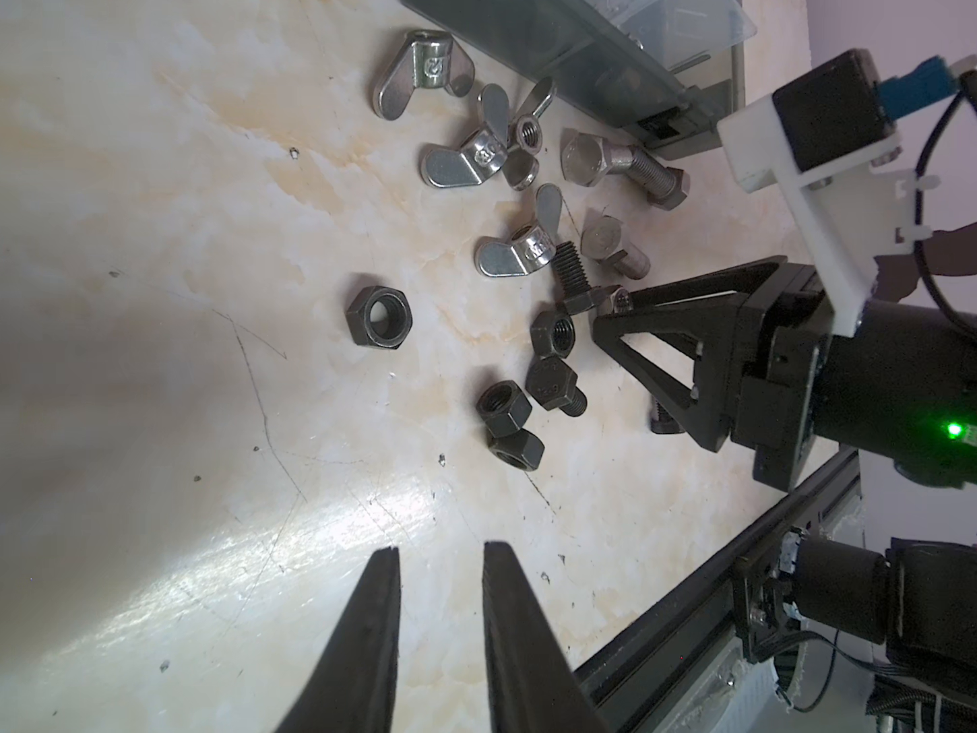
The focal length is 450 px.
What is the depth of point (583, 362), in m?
0.246
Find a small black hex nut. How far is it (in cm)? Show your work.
Pixel: (384, 333)
Edges: (345, 312), (411, 321)
Size in pixels = sqrt((411 - 345)^2 + (321 - 312)^2) = 67 px
Physical size ≈ 2.4 cm
Depth = focal length * physical size / size in pixels = 450 * 2.4 / 67 = 16.1 cm
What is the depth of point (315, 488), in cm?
15.3
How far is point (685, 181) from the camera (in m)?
0.283
